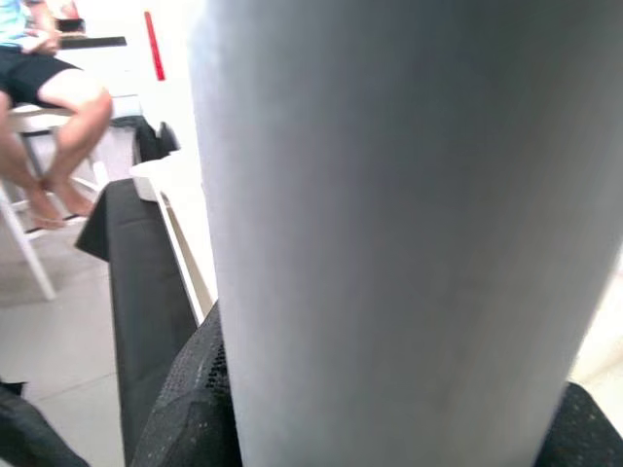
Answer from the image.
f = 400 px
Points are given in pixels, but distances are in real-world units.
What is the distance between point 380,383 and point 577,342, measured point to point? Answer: ~2.9 cm.
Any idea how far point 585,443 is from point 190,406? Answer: ~6.3 cm.
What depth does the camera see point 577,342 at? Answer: ~5.6 cm.
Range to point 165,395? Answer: ~6.6 cm.
